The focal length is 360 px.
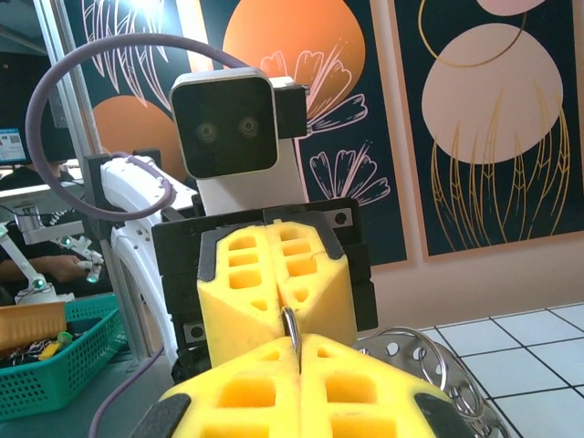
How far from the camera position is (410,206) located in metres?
0.707

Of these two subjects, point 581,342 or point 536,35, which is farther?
point 536,35

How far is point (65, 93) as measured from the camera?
66.9 cm

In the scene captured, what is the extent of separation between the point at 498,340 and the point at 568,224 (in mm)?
304

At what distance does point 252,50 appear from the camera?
0.665 metres

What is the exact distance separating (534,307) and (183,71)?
82.5cm

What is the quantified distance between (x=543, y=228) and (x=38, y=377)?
94.7 cm

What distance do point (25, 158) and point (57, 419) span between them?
1.778 ft

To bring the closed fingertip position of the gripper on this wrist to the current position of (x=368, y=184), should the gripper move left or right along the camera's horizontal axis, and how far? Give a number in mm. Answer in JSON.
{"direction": "right", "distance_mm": 147}

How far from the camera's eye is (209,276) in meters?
0.118

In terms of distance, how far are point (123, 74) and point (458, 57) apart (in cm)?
63.0

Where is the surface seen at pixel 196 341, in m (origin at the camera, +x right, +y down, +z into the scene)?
(-0.048, 0.060, 0.182)

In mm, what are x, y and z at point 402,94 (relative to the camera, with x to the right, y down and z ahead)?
(208, -240, 671)

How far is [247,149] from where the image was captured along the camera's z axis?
16.4 centimetres

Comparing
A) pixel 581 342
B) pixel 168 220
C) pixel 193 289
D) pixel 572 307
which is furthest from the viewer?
pixel 572 307

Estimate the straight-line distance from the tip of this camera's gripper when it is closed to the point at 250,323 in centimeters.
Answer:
1.6

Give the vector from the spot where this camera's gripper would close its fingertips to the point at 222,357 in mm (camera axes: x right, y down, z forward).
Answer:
(-23, 7, 17)

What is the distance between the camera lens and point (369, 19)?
64.6cm

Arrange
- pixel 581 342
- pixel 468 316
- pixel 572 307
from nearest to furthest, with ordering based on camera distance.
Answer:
pixel 581 342
pixel 572 307
pixel 468 316

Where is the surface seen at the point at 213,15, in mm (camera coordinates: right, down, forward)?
(-144, -381, 655)

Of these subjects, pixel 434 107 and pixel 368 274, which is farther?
pixel 434 107

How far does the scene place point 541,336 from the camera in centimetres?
56.8

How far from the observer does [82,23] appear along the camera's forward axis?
0.672 meters

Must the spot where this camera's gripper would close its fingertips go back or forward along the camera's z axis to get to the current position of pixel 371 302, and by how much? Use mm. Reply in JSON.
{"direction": "forward", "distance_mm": 87}

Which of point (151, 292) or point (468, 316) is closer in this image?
point (151, 292)

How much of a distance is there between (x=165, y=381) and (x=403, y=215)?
21.38 inches

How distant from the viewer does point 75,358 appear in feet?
2.079
